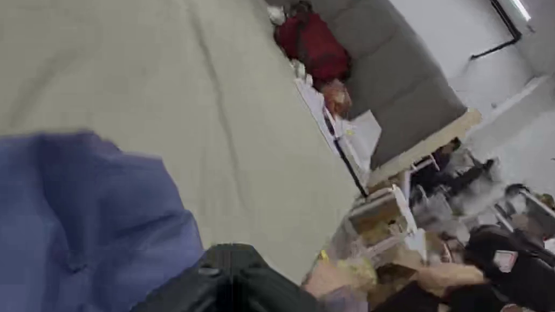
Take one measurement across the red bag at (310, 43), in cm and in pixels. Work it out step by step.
Physical span ≈ 24.8 cm
Endpoints: (287, 17), (342, 80)
Apparent span = √((342 - 287)² + (80 - 17)²) = 84 px
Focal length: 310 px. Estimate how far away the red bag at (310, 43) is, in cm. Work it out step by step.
Distance = focal length × physical span / apparent span = 310 × 24.8 / 84 = 91.5 cm
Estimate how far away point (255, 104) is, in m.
0.455
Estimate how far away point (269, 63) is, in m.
0.651
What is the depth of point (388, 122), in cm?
84.8
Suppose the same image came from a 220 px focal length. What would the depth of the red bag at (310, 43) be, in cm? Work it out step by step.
Distance = focal length × physical span / apparent span = 220 × 24.8 / 84 = 65.0 cm
